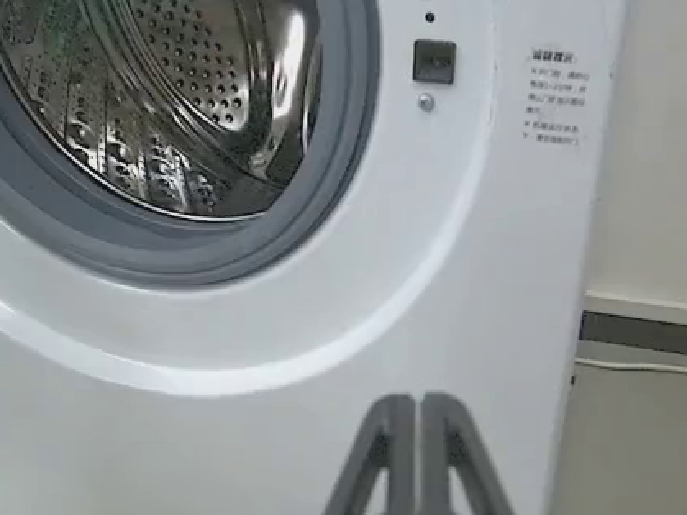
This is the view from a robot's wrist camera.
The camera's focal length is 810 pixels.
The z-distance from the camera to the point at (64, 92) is 68.5 centimetres.
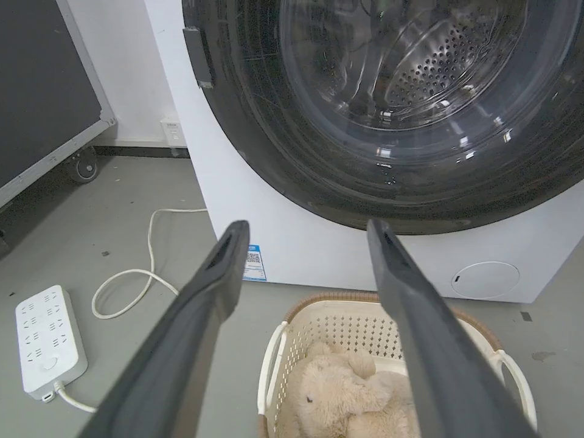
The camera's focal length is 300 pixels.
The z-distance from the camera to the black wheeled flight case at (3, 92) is 73.8 centimetres.
